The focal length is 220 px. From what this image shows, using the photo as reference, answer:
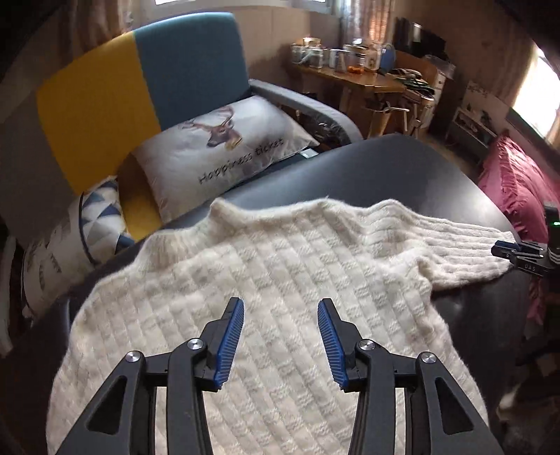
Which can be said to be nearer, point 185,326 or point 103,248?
point 185,326

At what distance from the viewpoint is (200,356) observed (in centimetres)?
7.1

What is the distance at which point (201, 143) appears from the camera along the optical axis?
1.694ft

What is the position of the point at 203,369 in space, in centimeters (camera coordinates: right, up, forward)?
(-2.8, -4.7, 6.7)

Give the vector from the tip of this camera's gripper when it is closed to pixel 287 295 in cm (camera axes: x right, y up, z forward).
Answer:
(0.7, -1.6, 7.7)

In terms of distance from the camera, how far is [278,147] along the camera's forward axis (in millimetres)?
605

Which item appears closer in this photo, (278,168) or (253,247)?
(253,247)

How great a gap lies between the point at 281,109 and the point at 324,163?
1.479 ft

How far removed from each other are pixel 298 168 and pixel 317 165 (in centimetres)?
3.5

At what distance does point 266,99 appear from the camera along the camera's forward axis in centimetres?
64.5

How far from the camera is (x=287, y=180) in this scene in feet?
1.07

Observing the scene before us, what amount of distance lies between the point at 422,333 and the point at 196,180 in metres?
0.56

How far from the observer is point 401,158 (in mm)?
386

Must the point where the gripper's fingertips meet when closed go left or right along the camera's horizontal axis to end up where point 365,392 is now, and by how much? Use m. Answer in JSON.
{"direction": "right", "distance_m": 0.028}

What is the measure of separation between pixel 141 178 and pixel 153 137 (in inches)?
6.53

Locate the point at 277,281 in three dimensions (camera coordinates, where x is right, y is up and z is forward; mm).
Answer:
(-2, -39, 215)

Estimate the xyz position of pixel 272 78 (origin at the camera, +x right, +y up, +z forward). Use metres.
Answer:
(-0.041, 0.910, 0.930)

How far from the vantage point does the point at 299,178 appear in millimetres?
331

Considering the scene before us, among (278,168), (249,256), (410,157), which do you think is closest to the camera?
(249,256)

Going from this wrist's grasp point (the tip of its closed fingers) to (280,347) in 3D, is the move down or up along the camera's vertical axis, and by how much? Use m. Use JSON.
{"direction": "down", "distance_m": 0.059}

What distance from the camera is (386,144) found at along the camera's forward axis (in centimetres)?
41.5

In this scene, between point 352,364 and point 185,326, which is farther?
point 185,326

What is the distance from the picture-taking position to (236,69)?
58.3 centimetres

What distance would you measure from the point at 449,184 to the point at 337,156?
10.57 inches

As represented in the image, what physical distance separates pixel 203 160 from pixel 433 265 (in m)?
0.56

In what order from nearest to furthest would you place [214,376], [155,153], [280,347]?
[214,376], [280,347], [155,153]

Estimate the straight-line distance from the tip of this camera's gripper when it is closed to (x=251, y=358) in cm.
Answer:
8.4
